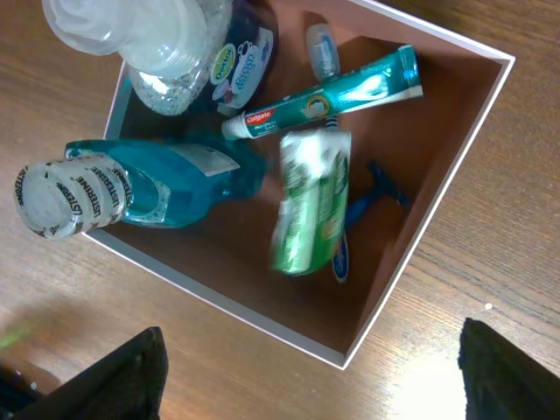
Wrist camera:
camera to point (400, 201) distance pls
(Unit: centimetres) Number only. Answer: 28.5
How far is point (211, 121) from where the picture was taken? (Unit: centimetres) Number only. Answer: 30.1
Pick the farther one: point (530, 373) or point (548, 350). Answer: point (548, 350)
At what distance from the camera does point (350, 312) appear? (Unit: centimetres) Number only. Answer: 29.8
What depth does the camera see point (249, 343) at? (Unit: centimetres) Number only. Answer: 34.9
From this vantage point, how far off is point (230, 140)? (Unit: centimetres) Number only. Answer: 29.3
